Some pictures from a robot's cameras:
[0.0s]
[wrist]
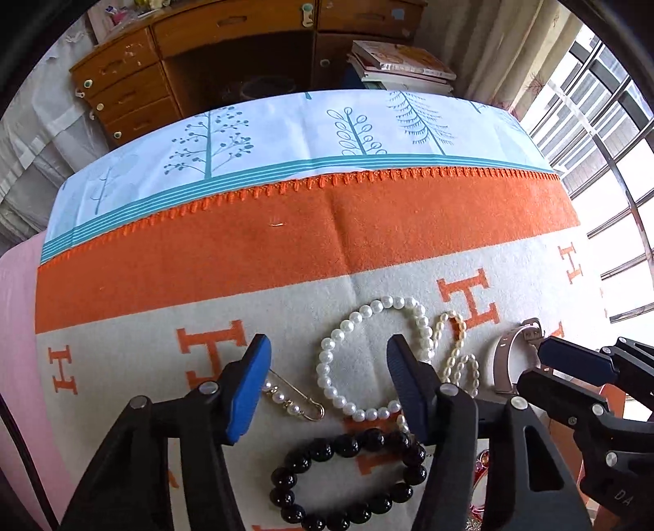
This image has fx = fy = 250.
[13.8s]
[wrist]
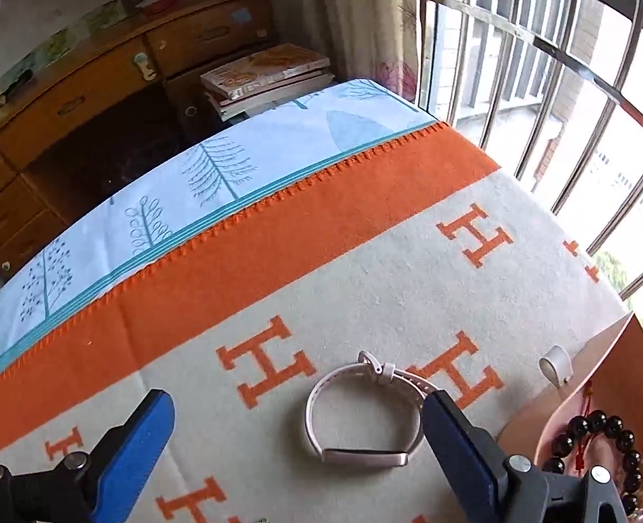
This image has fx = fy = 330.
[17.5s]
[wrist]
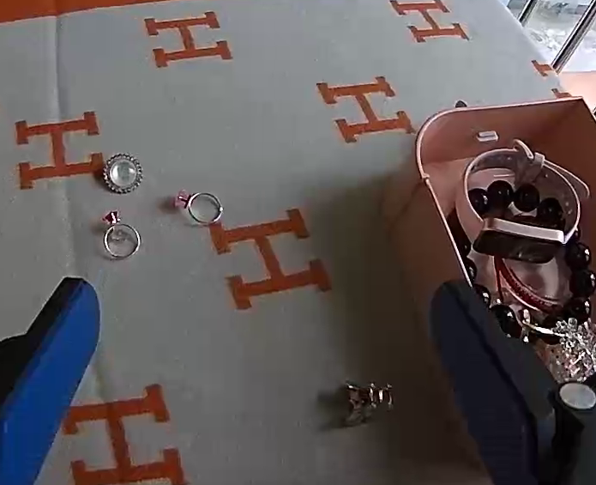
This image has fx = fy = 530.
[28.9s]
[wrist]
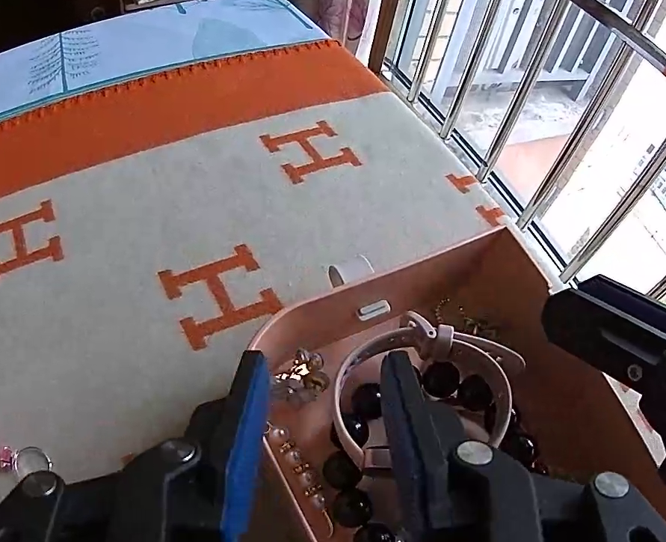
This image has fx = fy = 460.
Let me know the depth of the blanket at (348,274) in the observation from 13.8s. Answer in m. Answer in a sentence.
Looking through the camera, the blanket at (348,274) in the observation from 13.8s is about 0.215 meters away.
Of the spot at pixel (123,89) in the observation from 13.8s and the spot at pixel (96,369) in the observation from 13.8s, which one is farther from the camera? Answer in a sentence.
Comparing how far the spot at pixel (96,369) in the observation from 13.8s and the spot at pixel (123,89) in the observation from 13.8s are from the camera, the farther is the spot at pixel (123,89) in the observation from 13.8s.
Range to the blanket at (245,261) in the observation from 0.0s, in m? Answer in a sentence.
The blanket at (245,261) in the observation from 0.0s is at a depth of 0.156 meters.
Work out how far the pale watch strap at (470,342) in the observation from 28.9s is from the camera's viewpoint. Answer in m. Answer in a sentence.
From where the picture was taken, the pale watch strap at (470,342) in the observation from 28.9s is about 0.178 meters away.
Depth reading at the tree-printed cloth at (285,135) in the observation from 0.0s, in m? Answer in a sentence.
Judging by eye, the tree-printed cloth at (285,135) in the observation from 0.0s is 0.190 meters from the camera.
